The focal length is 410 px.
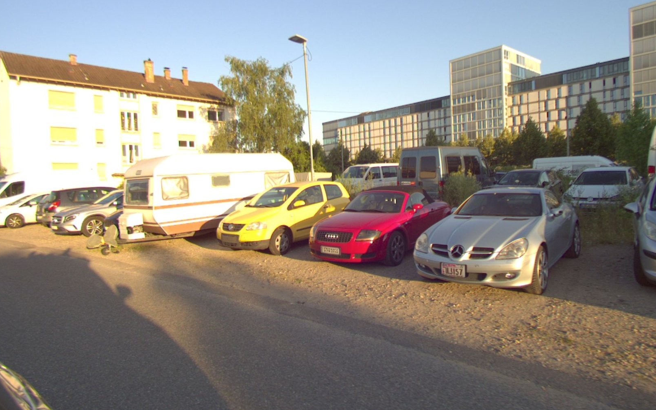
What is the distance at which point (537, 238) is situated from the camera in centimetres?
505

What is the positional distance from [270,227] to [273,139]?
24.4 metres

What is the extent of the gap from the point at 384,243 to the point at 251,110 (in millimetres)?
28769

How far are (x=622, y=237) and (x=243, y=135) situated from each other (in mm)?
26728

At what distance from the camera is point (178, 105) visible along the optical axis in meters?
39.1

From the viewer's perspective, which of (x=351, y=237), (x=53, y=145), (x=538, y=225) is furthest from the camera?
(x=53, y=145)

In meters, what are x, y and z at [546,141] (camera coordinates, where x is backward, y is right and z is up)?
(-66.20, 36.76, 10.34)

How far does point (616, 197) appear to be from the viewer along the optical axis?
1042 centimetres

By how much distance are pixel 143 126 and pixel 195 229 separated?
29804 mm

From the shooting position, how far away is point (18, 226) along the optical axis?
18655mm

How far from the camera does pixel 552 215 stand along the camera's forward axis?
5820mm

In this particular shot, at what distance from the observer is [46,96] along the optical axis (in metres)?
32.3

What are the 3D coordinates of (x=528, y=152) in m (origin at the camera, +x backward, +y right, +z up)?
(-65.35, 33.11, 8.47)

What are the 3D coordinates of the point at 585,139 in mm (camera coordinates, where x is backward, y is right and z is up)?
(-59749, 39125, 9698)

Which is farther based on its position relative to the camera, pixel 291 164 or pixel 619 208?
pixel 291 164

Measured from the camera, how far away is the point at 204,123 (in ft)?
134

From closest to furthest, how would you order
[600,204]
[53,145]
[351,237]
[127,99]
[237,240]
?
[351,237], [237,240], [600,204], [53,145], [127,99]

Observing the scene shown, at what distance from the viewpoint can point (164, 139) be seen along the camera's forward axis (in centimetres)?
3826

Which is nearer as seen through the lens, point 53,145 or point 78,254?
point 78,254

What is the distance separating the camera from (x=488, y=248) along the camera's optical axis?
203 inches

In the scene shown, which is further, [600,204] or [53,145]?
[53,145]

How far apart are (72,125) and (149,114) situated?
6157 millimetres

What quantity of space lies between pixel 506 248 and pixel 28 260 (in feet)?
34.4
